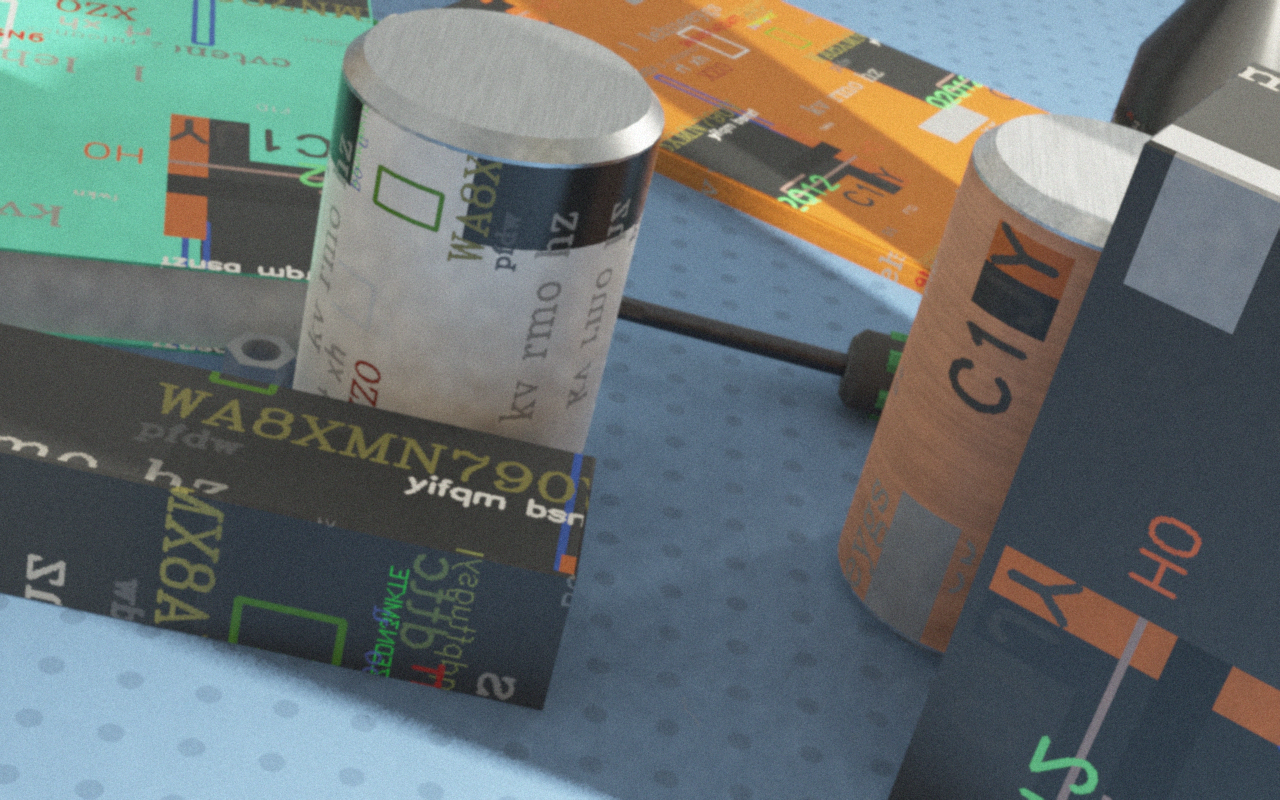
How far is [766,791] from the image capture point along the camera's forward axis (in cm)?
43.5

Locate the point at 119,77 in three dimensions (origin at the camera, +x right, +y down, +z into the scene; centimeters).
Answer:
(-15.5, -9.6, 59.4)

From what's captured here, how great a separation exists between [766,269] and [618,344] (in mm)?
80

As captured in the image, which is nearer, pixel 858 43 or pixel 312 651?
pixel 312 651

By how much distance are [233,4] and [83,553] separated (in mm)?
282

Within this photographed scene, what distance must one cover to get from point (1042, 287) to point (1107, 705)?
9.2 centimetres

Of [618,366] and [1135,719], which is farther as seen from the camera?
[618,366]

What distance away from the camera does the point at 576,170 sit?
1.410 feet

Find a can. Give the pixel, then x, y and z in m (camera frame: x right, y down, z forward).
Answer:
[477,223], at (-0.035, -0.038, 0.432)

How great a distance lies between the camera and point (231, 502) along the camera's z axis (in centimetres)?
41.6

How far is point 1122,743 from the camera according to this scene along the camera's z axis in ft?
1.302

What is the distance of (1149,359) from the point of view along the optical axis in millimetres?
365

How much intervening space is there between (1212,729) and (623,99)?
187 mm

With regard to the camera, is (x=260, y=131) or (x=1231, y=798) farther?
(x=260, y=131)

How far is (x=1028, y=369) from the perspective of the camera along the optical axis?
0.442m

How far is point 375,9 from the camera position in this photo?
0.745 metres

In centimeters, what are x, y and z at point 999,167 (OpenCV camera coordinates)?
(7.9, -5.1, 44.0)

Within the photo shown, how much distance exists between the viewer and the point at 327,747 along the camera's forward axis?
1.367ft
